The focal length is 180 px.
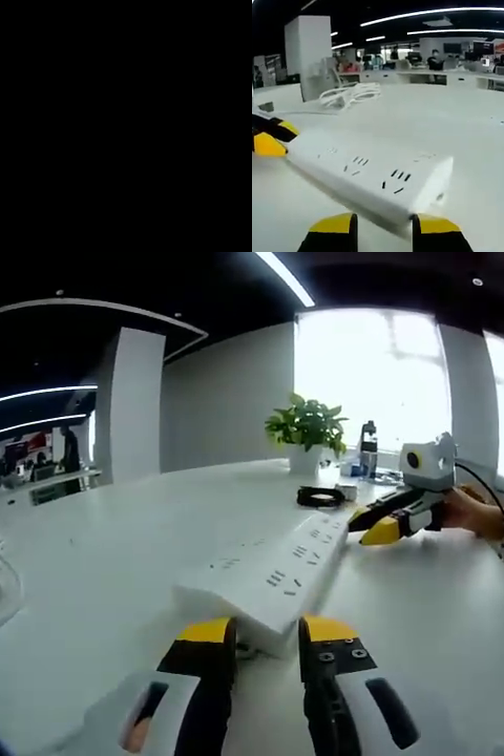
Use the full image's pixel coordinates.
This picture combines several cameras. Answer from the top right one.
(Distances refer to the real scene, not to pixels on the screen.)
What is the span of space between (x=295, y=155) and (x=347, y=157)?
0.080 meters

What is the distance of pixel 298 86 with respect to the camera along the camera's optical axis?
1993 mm

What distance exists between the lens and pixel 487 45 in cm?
376.3

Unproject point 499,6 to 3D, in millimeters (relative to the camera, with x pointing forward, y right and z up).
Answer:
(2908, 2813, 2873)

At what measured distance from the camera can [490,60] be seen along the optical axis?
3.811m

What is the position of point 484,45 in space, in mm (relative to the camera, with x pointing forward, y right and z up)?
(3813, 2693, 2101)

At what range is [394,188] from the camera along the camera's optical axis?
0.131 metres

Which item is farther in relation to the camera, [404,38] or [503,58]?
[404,38]

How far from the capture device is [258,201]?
15.7 cm

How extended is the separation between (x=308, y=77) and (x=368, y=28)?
2.340 meters

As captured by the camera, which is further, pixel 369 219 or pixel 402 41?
pixel 402 41

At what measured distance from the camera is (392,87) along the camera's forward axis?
905mm

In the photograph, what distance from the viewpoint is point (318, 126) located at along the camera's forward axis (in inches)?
15.30

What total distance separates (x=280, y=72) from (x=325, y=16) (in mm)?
1903

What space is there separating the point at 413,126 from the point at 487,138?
14.0 cm

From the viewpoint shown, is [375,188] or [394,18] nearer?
[375,188]

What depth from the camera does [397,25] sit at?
4800 millimetres
